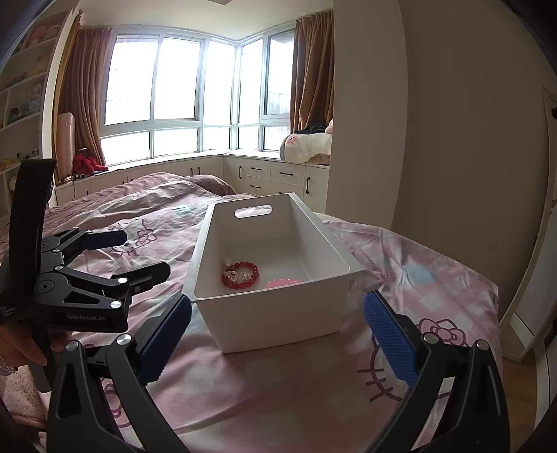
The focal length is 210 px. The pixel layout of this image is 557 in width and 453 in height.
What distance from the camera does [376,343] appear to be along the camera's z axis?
0.717ft

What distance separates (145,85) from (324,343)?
277.8cm

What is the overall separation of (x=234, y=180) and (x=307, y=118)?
0.955 meters

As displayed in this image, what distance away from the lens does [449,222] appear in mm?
801

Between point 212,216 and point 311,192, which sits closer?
point 212,216

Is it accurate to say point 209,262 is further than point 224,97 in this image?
No

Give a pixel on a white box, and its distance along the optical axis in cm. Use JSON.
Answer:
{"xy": [278, 313], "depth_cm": 20.5}

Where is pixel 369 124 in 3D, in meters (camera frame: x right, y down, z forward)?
(0.423, -0.497, 0.842)

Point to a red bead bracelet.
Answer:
(240,275)

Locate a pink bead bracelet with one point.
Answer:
(283, 282)

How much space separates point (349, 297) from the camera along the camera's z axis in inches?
11.92

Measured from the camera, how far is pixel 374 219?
98.0 centimetres

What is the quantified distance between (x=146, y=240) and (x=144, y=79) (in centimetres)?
241.2

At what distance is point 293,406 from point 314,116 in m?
2.056

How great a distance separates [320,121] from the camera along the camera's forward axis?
1.785 metres

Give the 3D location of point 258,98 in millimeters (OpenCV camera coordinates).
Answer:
(-257, -1713, 2359)

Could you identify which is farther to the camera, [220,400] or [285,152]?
[285,152]

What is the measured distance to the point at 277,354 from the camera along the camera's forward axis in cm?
21.9

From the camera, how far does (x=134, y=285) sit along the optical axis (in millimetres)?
122

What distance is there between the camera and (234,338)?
21.2 cm
